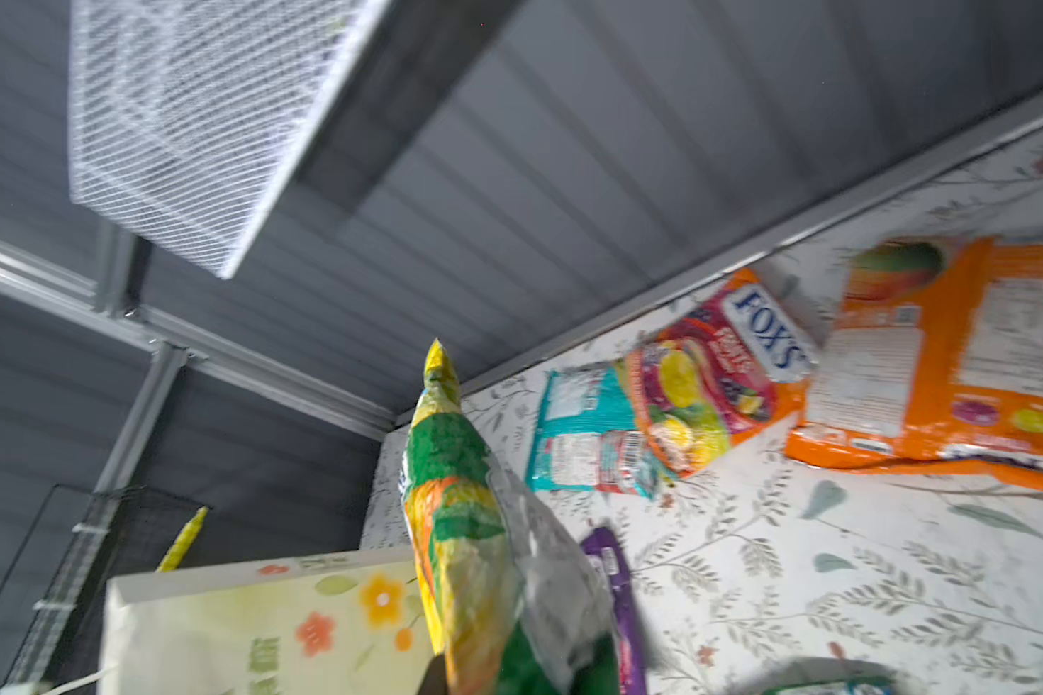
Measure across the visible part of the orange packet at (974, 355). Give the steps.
True size ≈ 13.3 cm
Endpoints: (963, 473), (986, 237)
Size in the image = √((986 - 963)² + (473 - 237)²) = 237 px
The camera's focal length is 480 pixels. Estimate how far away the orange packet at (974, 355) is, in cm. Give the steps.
Depth = focal length · true size / size in the image = 480 · 13.3 / 237 = 26.9 cm
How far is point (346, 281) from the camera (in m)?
0.604
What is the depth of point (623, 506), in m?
0.449
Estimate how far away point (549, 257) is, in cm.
52.3
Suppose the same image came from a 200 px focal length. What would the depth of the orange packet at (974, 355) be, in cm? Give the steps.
Depth = focal length · true size / size in the image = 200 · 13.3 / 237 = 11.2 cm
